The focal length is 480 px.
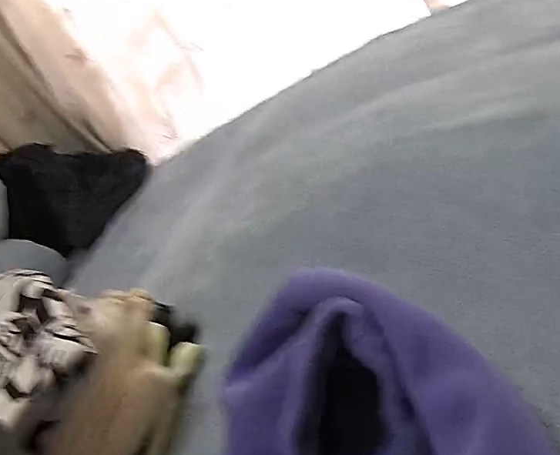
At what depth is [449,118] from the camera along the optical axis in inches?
15.29

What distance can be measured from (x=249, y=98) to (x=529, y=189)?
94.3 cm

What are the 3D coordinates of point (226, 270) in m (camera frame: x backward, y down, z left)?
(-0.433, 0.038, 0.049)

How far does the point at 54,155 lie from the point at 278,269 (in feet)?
3.52

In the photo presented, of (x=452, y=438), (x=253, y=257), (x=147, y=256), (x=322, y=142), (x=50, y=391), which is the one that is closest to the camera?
(x=452, y=438)

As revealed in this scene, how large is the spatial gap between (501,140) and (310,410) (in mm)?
247

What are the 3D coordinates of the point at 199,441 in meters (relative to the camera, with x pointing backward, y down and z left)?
(-0.285, 0.134, 0.059)

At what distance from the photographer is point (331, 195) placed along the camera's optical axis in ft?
1.33

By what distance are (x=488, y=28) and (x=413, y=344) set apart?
549 mm

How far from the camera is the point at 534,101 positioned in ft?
1.10

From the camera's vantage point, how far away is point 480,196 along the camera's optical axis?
11.04 inches

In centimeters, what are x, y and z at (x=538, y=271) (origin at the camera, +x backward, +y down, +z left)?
(-20.8, 1.8, -12.6)

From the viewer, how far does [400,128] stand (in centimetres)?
42.9

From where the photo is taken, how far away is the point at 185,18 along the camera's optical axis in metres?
1.05

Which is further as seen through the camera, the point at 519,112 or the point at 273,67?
the point at 273,67

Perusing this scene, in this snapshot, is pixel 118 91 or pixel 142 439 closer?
pixel 142 439

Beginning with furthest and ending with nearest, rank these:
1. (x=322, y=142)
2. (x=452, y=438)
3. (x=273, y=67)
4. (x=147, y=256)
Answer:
1. (x=273, y=67)
2. (x=147, y=256)
3. (x=322, y=142)
4. (x=452, y=438)

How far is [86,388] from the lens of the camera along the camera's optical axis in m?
0.28

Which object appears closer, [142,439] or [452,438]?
[452,438]

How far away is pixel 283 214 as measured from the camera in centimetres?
44.0

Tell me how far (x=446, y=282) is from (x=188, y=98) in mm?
1061

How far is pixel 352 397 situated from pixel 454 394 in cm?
5.8

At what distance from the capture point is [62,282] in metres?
1.00
